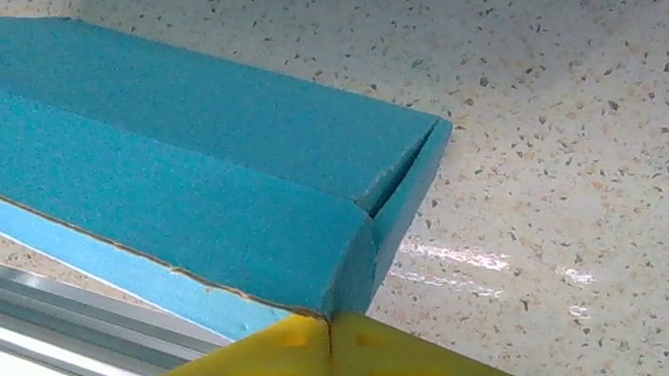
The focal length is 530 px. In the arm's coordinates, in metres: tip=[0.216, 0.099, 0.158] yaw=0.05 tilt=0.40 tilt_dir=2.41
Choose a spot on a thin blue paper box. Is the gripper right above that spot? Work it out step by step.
Thin blue paper box: pixel (242, 196)
Spot straight below the gripper: (346, 310)
Offset right in the image ~ -0.021 m
Offset up in the image ~ 0.022 m
Image right, in the arm's axes = (cos(yaw), sin(yaw)) = (cos(0.05), sin(0.05)) = (0.999, 0.050)
Image up, in the arm's axes = (-sin(yaw), cos(yaw)) = (-0.050, 0.999)
Move = offset right * image right + offset up * image up = -0.021 * (0.999, 0.050) + 0.022 * (-0.050, 0.999) = (-0.022, 0.021) m
New position = tip + move = (0.216, 0.099) + (-0.022, 0.021) = (0.194, 0.120) m
Distance to move = sqrt((-0.022)**2 + 0.021**2) = 0.030 m
Lined up (within 0.02 m)? 0.030 >= 0.02, so no
